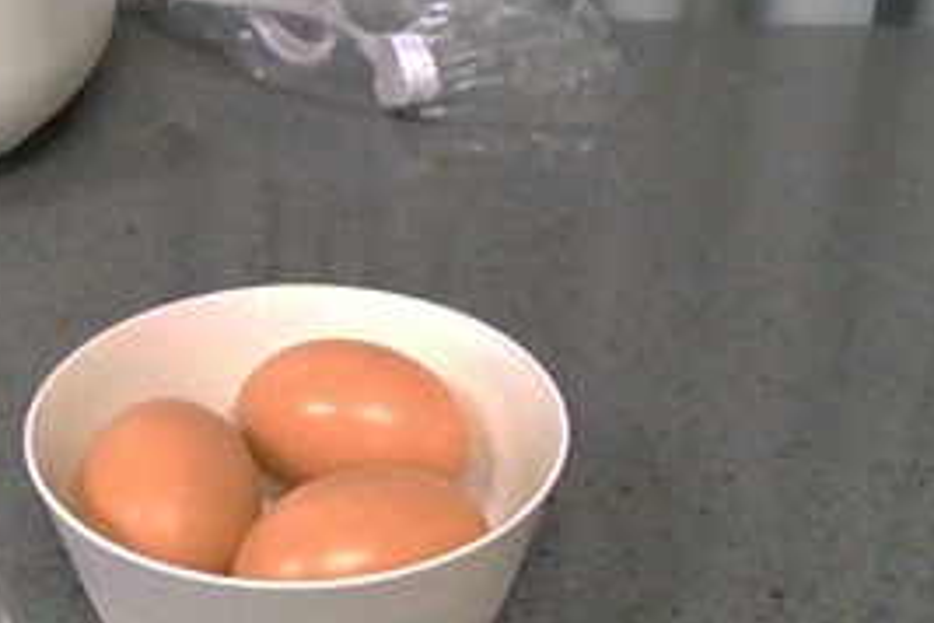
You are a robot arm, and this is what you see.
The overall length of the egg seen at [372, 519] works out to 49 mm.
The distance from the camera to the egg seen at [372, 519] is 282 mm.
